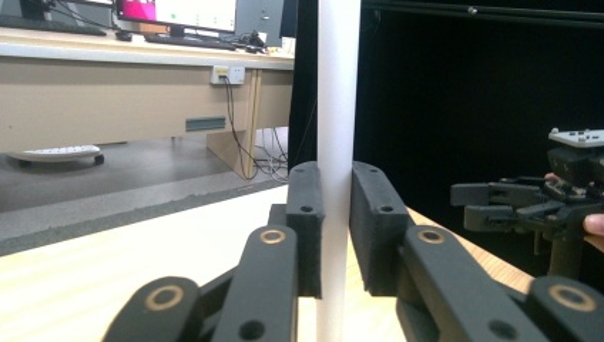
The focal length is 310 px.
Prompt: the depth at the rod at (338, 143) in mm? Answer in a sentence.
Response: The rod at (338, 143) has a depth from the camera of 109 mm.

Prompt: the depth at the spot at (308, 30) in mm? Answer in a sentence.
Response: The spot at (308, 30) has a depth from the camera of 1433 mm.

Prompt: the depth at the spot at (315, 57) in mm? Answer in a sentence.
Response: The spot at (315, 57) has a depth from the camera of 1488 mm.

Prompt: the depth at the spot at (496, 39) in mm? Answer in a sentence.
Response: The spot at (496, 39) has a depth from the camera of 1039 mm.

Prompt: the depth at the spot at (519, 275) in mm? Answer in a sentence.
Response: The spot at (519, 275) has a depth from the camera of 494 mm.

Prompt: the depth at the spot at (435, 185) in mm? Answer in a sentence.
Response: The spot at (435, 185) has a depth from the camera of 1314 mm.

Prompt: From where this photo was taken, how far away is the spot at (399, 214) in mm? Answer in a sentence.
Response: The distance between the lens and the spot at (399, 214) is 80 mm.

